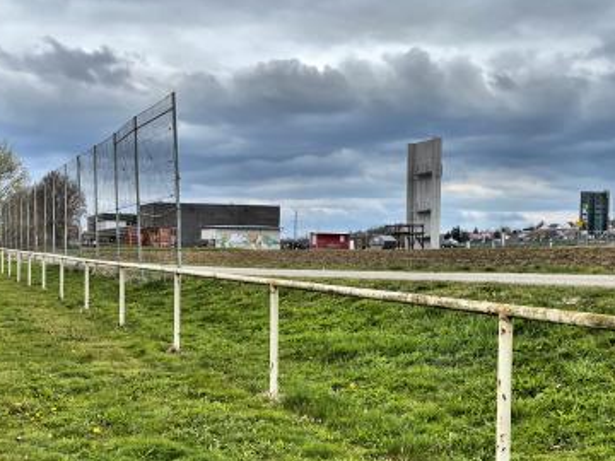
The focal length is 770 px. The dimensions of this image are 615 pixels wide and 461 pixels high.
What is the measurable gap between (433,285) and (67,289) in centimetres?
1058

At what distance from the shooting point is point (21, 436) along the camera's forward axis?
16.5ft

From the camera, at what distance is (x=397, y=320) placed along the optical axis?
8913 millimetres

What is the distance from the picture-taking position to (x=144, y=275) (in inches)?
639

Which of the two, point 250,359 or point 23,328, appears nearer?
point 250,359

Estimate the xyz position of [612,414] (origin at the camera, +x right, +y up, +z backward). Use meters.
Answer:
(2.11, -1.28, -5.48)

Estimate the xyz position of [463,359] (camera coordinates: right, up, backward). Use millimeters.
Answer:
(1444, -1203, -7236)

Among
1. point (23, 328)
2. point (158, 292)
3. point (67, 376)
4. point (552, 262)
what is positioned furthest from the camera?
point (552, 262)

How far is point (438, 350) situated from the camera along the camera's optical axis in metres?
7.58

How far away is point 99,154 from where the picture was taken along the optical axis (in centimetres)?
1998

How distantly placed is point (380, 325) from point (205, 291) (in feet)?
18.0

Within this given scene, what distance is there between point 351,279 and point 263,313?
2023 mm

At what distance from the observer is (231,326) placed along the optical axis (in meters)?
10.6

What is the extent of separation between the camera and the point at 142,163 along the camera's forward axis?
16083 millimetres

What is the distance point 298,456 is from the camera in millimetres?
4656

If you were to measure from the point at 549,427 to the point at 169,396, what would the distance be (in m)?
2.98

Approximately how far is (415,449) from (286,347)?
403 centimetres

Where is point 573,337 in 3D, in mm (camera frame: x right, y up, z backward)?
(2387, -973, -7131)

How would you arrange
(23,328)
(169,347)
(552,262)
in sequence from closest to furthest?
(169,347)
(23,328)
(552,262)

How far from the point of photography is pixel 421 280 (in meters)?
11.6

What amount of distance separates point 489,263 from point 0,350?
12.4 m

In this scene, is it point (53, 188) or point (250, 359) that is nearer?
point (250, 359)

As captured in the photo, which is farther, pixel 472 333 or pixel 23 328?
pixel 23 328
